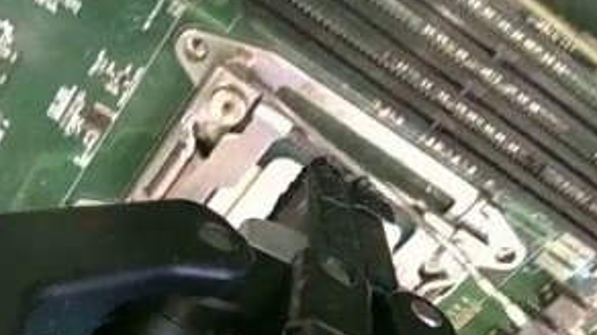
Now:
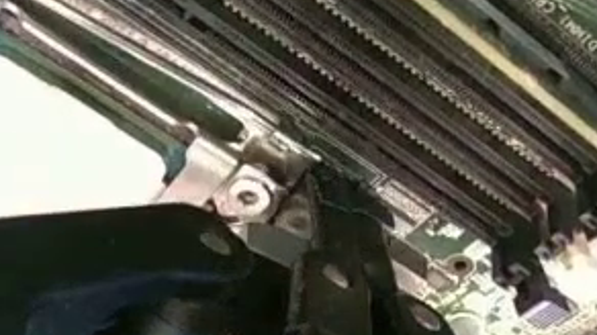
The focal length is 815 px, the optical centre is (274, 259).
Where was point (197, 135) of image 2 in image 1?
[424, 211]
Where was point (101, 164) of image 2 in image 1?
hidden
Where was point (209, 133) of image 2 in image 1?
[433, 209]
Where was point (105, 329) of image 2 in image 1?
on the gripper
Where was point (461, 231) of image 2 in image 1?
out of view
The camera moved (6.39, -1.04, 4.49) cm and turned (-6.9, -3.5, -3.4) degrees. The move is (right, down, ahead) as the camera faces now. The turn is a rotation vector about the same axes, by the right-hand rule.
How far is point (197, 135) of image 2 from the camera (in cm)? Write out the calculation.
Match in image 1: (424, 211)
Lens distortion: small
With the camera's turn undone = (424, 211) rotated by (6.9, 3.5, 3.4) degrees = (484, 121)
Parallax in x = 484 - 197 = 287 px
Pixels from centre = 484 - 274 = 210 px
Depth = (focal length * move right - pixels from centre * move ahead) / parallax = (815 * 6.39 - 210 * 4.49) / 287 = (5207.85 - 942.9) / 287 = 4264.95 / 287 = 14.9 cm
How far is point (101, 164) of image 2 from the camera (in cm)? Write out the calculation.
Match in image 1: hidden, so can't triangulate
Depth ≈ 15.3 cm
